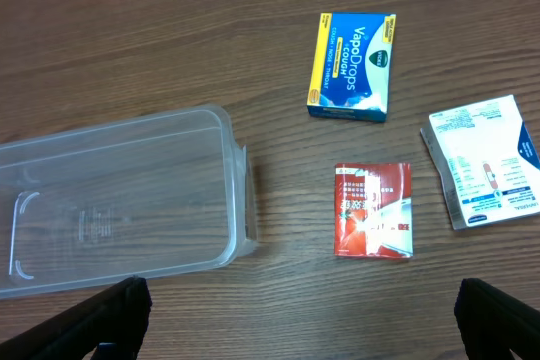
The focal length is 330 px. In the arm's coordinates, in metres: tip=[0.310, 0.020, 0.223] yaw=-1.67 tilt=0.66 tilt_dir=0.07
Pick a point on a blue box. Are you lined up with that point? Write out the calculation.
Blue box: at (348, 91)
Going straight down, the gripper lands at: (328, 265)
Offset right in the image ≈ 0.023 m
Offset up in the image ≈ 0.172 m
Image right, in the arm's axes = (cos(yaw), sin(yaw)) = (cos(-1.67), sin(-1.67)) = (-0.099, -0.995)
Image up, in the arm's axes = (-sin(yaw), cos(yaw)) = (0.995, -0.099)
Move = offset right × image right + offset up × image up = 0.023 × (-0.099, -0.995) + 0.172 × (0.995, -0.099) = (0.169, -0.040) m
Target = tip + move = (0.310, 0.020) + (0.169, -0.040) = (0.479, -0.020) m
Length of the move = √(0.169² + (-0.040)²) = 0.174 m
Lined up (within 0.02 m)? 0.174 ≥ 0.02, so no
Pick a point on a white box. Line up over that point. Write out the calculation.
White box: at (497, 189)
Going straight down, the gripper lands at: (328, 265)
Offset right in the image ≈ 0.147 m
Offset up in the image ≈ 0.067 m
Image right, in the arm's axes = (cos(yaw), sin(yaw)) = (cos(-1.67), sin(-1.67)) = (-0.099, -0.995)
Image up, in the arm's axes = (-sin(yaw), cos(yaw)) = (0.995, -0.099)
Move = offset right × image right + offset up × image up = 0.147 × (-0.099, -0.995) + 0.067 × (0.995, -0.099) = (0.052, -0.153) m
Target = tip + move = (0.310, 0.020) + (0.052, -0.153) = (0.362, -0.133) m
Length of the move = √(0.052² + (-0.153)²) = 0.162 m
Lined up before the move (within 0.02 m)? 0.162 ≥ 0.02, so no
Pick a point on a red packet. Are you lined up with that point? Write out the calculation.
Red packet: at (373, 185)
Going straight down, the gripper lands at: (328, 265)
Offset right in the image ≈ 0.044 m
Offset up in the image ≈ 0.075 m
Image right, in the arm's axes = (cos(yaw), sin(yaw)) = (cos(-1.67), sin(-1.67)) = (-0.099, -0.995)
Image up, in the arm's axes = (-sin(yaw), cos(yaw)) = (0.995, -0.099)
Move = offset right × image right + offset up × image up = 0.044 × (-0.099, -0.995) + 0.075 × (0.995, -0.099) = (0.070, -0.051) m
Target = tip + move = (0.310, 0.020) + (0.070, -0.051) = (0.380, -0.031) m
Length of the move = √(0.070² + (-0.051)²) = 0.087 m
Lined up (within 0.02 m)? 0.087 ≥ 0.02, so no
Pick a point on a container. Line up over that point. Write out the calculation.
Container: at (117, 200)
Going straight down, the gripper lands at: (328, 265)
Offset right in the image ≈ -0.242 m
Offset up in the image ≈ 0.069 m
Image right, in the arm's axes = (cos(yaw), sin(yaw)) = (cos(-1.67), sin(-1.67)) = (-0.099, -0.995)
Image up, in the arm's axes = (-sin(yaw), cos(yaw)) = (0.995, -0.099)
Move = offset right × image right + offset up × image up = -0.242 × (-0.099, -0.995) + 0.069 × (0.995, -0.099) = (0.093, 0.234) m
Target = tip + move = (0.310, 0.020) + (0.093, 0.234) = (0.403, 0.254) m
Length of the move = √(0.093² + 0.234²) = 0.252 m
Lined up before the move (within 0.02 m)? 0.252 ≥ 0.02, so no
